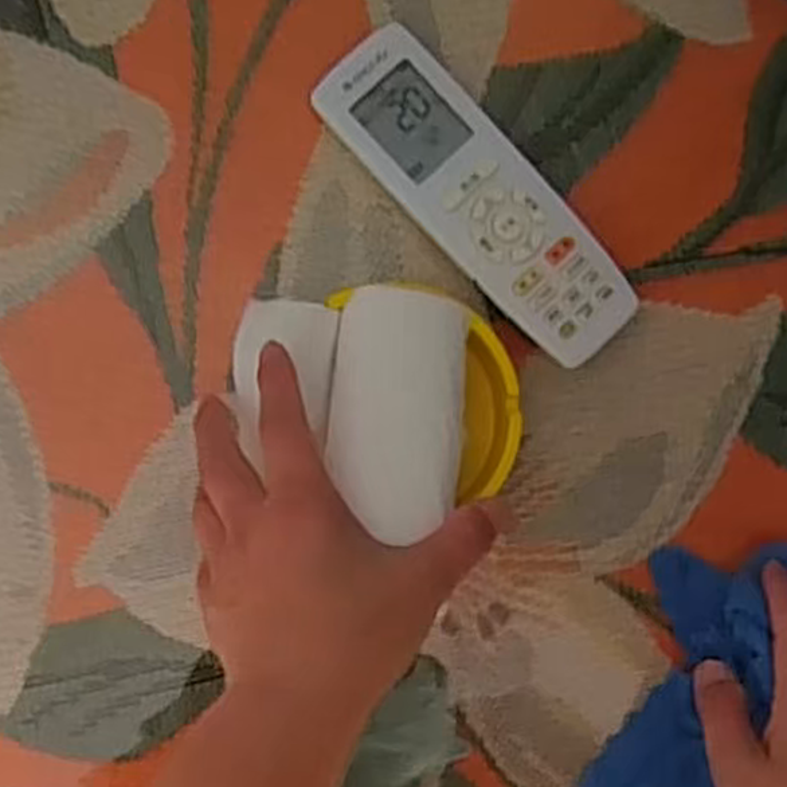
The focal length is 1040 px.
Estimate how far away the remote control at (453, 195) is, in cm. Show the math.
Opposite edges: (345, 55), (609, 340)
Actual size across the view ≈ 16.7 cm
Size in pixels = √((609 - 345)² + (340 - 55)²) = 388 px
Distance from the camera = focal length × actual size / size in pixels = 1040 × 16.7 / 388 = 44.8 cm
